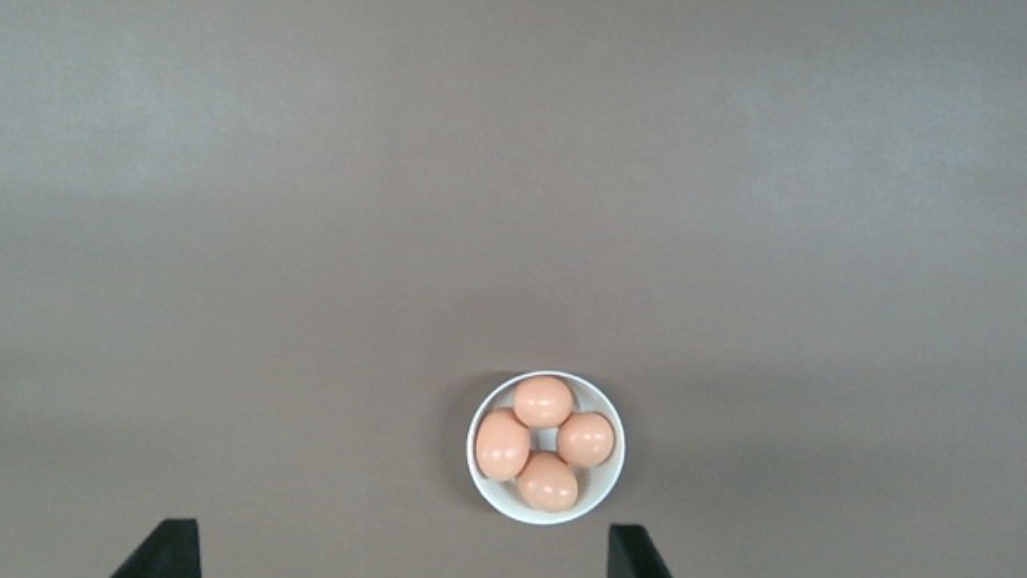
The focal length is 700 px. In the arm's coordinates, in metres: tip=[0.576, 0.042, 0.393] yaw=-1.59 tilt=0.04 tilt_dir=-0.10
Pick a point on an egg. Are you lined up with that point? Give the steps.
Egg: at (549, 488)
Going straight down, the gripper lands at: (436, 323)
Error right in the image ≈ 0.081 m
Error up in the image ≈ -0.114 m
Image right, in the arm's axes = (cos(yaw), sin(yaw)) = (cos(-1.59), sin(-1.59)) = (-0.019, -1.000)
Image up, in the arm's axes = (-sin(yaw), cos(yaw)) = (1.000, -0.019)
Move = error right × image right + error up × image up = 0.081 × (-0.019, -1.000) + (-0.114) × (1.000, -0.019) = (-0.116, -0.079) m
Target = tip + move = (0.576, 0.042) + (-0.116, -0.079) = (0.460, -0.037) m
Distance to move = √((-0.116)² + (-0.079)²) = 0.140 m
Lined up (within 0.02 m)? 0.140 ≥ 0.02, so no
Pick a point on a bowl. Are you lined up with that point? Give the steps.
Bowl: at (598, 481)
Going straight down, the gripper lands at: (436, 323)
Error right in the image ≈ 0.122 m
Error up in the image ≈ -0.120 m
Image right, in the arm's axes = (cos(yaw), sin(yaw)) = (cos(-1.59), sin(-1.59)) = (-0.019, -1.000)
Image up, in the arm's axes = (-sin(yaw), cos(yaw)) = (1.000, -0.019)
Move = error right × image right + error up × image up = 0.122 × (-0.019, -1.000) + (-0.120) × (1.000, -0.019) = (-0.122, -0.120) m
Target = tip + move = (0.576, 0.042) + (-0.122, -0.120) = (0.454, -0.078) m
Distance to move = √((-0.122)² + (-0.120)²) = 0.171 m
Lined up (within 0.02 m)? 0.171 ≥ 0.02, so no
